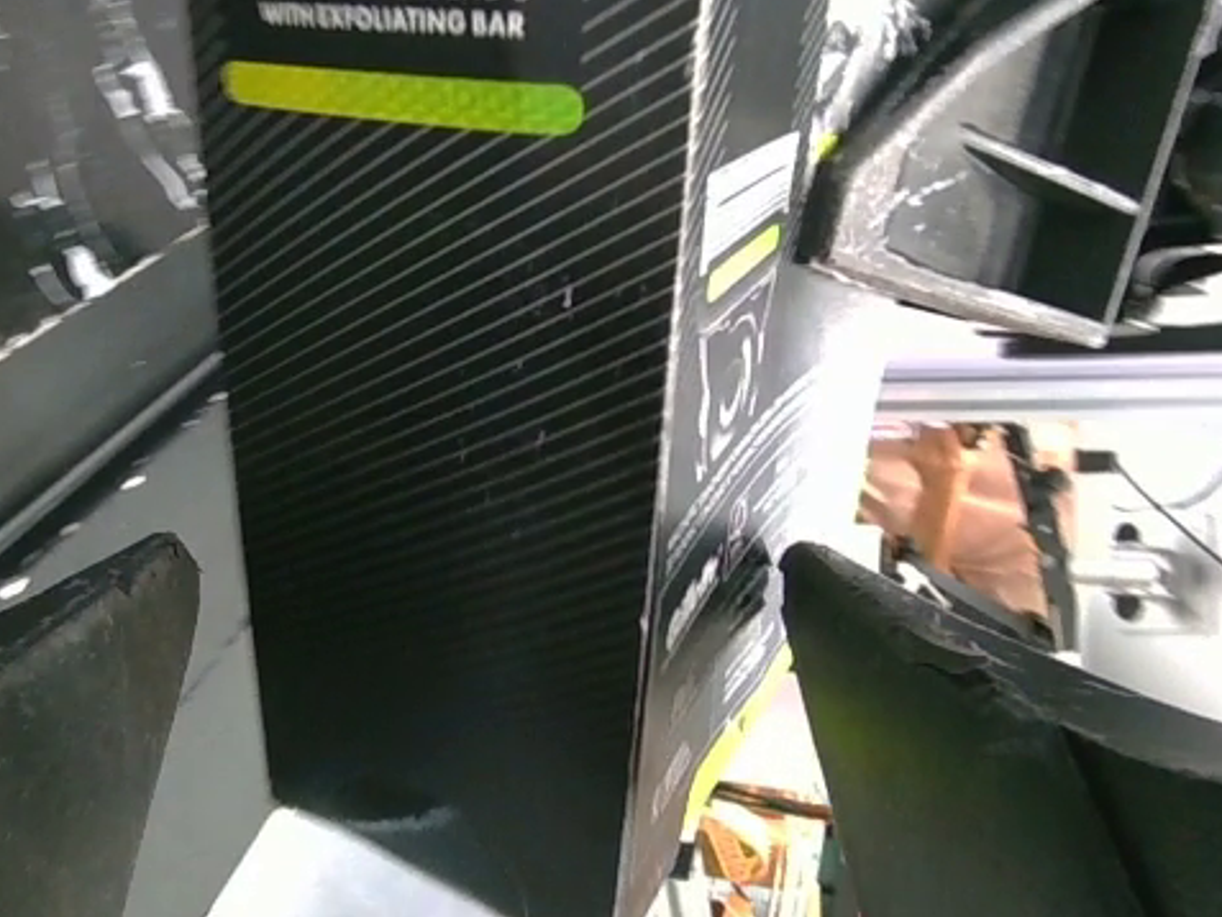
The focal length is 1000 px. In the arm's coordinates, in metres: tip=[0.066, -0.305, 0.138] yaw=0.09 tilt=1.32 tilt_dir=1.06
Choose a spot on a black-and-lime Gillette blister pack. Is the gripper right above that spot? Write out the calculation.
Black-and-lime Gillette blister pack: at (531, 65)
Going straight down, the gripper lands at: (495, 569)
Gap right in the picture: about -0.054 m, ignoring height (the point only appears right of the landing spot because of the viewpoint)
Gap up in the picture: about 0.051 m
Picture right, in the arm's axes = (cos(yaw), sin(yaw)) = (cos(0.09), sin(0.09)) = (0.996, 0.090)
Picture up, in the arm's axes = (-sin(yaw), cos(yaw)) = (-0.090, 0.996)
Move = gap right * picture right + gap up * picture up = -0.054 * (0.996, 0.090) + 0.051 * (-0.090, 0.996) = (-0.058, 0.046) m
Target = tip + move = (0.066, -0.305) + (-0.058, 0.046) = (0.008, -0.259) m
Distance to move = sqrt((-0.058)^2 + 0.046^2) = 0.074 m
Lined up (within 0.02 m)? 0.074 >= 0.02, so no
